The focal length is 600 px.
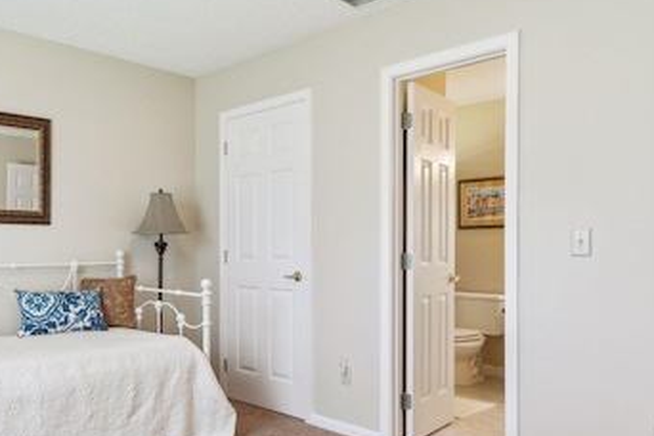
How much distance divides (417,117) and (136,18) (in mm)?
1572

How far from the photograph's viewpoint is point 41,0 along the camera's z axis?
9.38 ft

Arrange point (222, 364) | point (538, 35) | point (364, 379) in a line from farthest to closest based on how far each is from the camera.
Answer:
1. point (222, 364)
2. point (364, 379)
3. point (538, 35)

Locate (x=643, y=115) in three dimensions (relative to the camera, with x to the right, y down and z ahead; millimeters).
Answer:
(1139, -367, 2467)

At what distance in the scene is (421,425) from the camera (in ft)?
10.7

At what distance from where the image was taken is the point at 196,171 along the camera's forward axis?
4.26 m

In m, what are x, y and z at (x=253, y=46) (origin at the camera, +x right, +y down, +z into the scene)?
(-0.46, -1.03, 3.69)

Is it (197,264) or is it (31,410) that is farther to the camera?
(197,264)

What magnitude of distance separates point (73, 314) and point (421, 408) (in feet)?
6.40

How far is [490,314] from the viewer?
488 centimetres

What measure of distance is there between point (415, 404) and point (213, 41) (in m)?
2.34

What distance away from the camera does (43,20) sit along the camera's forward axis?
3105 millimetres

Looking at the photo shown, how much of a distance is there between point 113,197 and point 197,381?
145cm

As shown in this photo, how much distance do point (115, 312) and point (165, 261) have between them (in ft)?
2.41

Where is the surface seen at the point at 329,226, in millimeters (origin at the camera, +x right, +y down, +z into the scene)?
(-1, 54, 3424)

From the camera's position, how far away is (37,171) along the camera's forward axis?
10.9 ft

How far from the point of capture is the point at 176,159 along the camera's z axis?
414 cm

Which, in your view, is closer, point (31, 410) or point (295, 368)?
point (31, 410)

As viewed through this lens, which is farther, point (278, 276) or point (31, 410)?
point (278, 276)

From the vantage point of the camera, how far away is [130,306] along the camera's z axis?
11.4 ft

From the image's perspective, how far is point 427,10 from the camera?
10.1ft

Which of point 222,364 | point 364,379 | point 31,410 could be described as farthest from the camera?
point 222,364

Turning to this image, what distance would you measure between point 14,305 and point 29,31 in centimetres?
156
